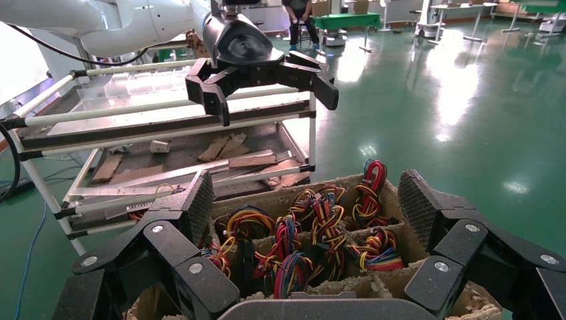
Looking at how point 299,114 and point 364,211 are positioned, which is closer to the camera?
point 364,211

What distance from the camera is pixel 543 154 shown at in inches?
84.29

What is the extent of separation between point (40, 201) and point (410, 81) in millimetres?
3738

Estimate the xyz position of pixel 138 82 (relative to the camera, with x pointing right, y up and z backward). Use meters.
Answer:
(-0.761, 0.421, -1.502)

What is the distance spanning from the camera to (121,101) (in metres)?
1.333

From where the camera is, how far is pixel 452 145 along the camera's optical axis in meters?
2.295

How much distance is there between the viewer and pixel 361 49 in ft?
15.509

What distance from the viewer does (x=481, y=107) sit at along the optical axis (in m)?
2.810

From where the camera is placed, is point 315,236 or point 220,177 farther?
point 220,177

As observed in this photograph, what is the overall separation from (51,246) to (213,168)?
114.3cm

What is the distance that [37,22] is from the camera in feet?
1.403

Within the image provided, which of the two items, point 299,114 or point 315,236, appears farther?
point 299,114

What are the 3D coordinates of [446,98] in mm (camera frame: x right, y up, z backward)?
(1686, 678, -3017)

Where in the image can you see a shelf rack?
(167,134)

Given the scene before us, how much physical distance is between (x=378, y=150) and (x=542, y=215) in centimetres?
106.0

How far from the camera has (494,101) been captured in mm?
2908

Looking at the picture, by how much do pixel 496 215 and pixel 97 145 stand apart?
206.7 centimetres

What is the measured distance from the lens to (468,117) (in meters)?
2.669
